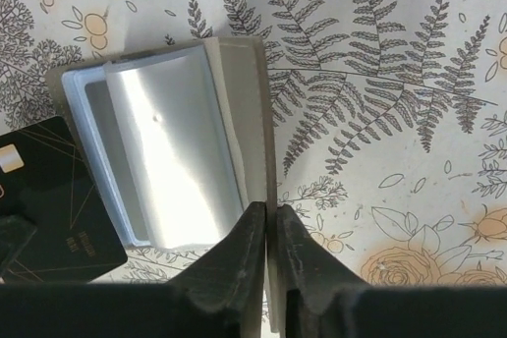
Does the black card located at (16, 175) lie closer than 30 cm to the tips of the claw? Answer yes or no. yes
